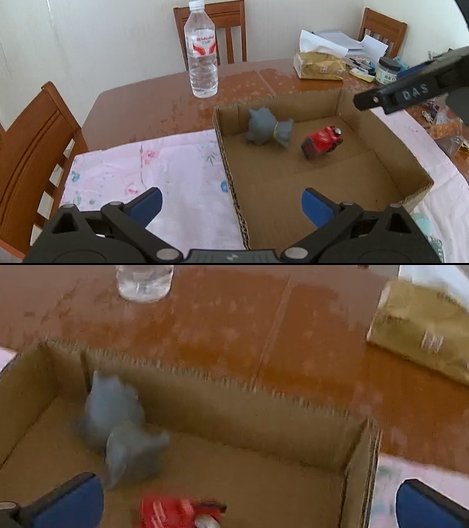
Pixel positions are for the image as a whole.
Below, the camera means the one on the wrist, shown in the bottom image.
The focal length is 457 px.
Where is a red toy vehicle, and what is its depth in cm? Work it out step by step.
Pixel: (181, 521)
Edges: (137, 519), (221, 527)
Size in the image = √((221 − 137)² + (527 − 519)²) = 84 px
True size ≈ 4.7 cm
Distance = focal length × true size / size in the image = 457 × 4.7 / 84 = 25.6 cm
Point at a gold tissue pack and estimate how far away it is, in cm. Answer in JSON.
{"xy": [435, 332], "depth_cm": 41.3}
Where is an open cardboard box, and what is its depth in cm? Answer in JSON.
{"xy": [359, 506], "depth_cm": 24.7}
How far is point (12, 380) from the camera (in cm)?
28.8
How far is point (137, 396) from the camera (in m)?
0.312
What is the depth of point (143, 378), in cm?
30.9
